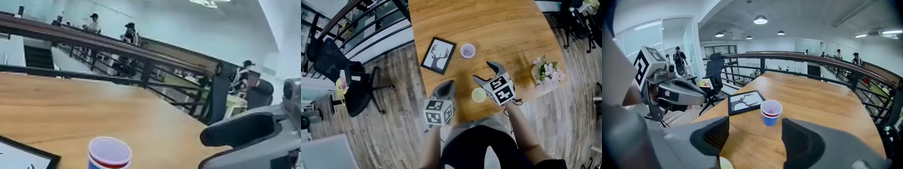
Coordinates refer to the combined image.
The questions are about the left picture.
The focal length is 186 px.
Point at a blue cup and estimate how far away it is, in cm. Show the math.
Position in the image: (107, 162)
Edges: (88, 163), (130, 163)
Size in the image = 130 - 88 = 42 px
Physical size ≈ 6.7 cm
Depth = focal length · physical size / size in the image = 186 · 6.7 / 42 = 29.7 cm
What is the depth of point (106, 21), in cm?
574.6
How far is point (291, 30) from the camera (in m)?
3.991
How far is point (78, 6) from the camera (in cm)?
548.7
